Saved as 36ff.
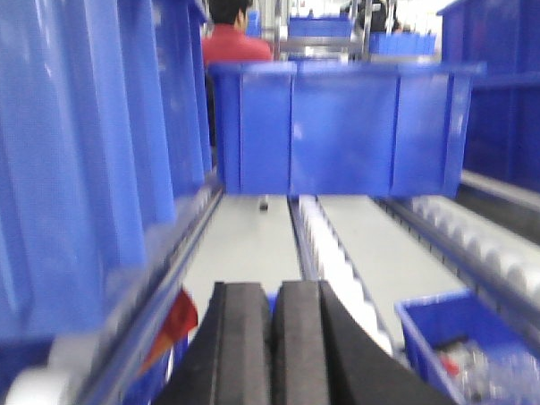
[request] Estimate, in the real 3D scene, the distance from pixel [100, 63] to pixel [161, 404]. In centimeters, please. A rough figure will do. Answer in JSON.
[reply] {"estimate_cm": 18}
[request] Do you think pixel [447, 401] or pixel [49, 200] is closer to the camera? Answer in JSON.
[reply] {"estimate": "pixel [447, 401]"}
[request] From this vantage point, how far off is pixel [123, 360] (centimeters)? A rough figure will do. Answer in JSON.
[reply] {"estimate_cm": 28}
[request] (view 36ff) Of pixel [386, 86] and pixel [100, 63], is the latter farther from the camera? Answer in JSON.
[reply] {"estimate": false}
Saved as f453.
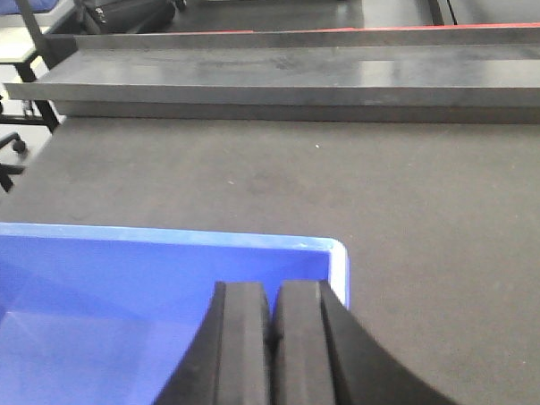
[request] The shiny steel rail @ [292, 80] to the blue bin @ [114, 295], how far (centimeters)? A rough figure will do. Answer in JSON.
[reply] {"estimate_cm": 57}
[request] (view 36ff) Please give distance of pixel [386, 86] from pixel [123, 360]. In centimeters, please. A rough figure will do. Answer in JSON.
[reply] {"estimate_cm": 45}
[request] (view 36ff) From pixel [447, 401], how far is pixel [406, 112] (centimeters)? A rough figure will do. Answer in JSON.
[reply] {"estimate_cm": 55}
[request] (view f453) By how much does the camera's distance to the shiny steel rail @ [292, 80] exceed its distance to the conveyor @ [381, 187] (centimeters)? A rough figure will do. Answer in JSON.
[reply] {"estimate_cm": 16}
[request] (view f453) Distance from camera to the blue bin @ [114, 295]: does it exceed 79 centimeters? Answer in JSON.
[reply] {"estimate": false}
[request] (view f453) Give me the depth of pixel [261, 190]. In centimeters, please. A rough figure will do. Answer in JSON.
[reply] {"estimate_cm": 75}
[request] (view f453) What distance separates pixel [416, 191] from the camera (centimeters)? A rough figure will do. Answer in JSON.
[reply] {"estimate_cm": 73}
